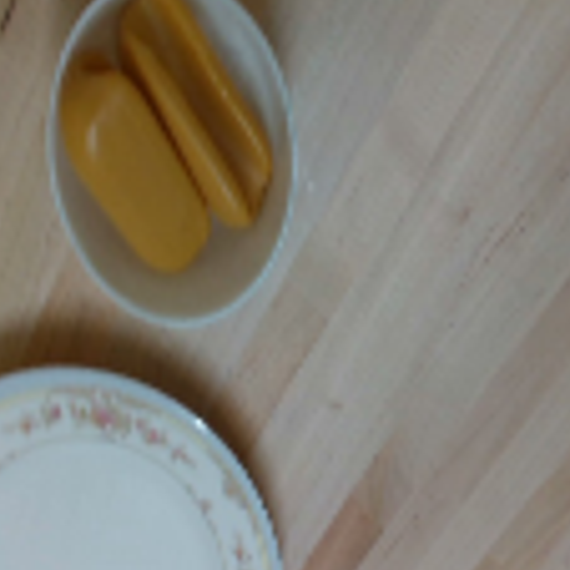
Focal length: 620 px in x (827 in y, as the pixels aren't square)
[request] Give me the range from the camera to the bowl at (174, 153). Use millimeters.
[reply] 301 mm
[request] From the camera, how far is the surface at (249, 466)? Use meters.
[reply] 0.40 m
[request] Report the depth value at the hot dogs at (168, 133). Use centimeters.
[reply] 30 cm
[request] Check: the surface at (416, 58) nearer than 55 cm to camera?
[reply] Yes
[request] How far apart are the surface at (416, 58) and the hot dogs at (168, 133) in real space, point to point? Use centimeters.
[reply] 13 cm
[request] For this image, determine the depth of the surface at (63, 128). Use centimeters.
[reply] 29 cm
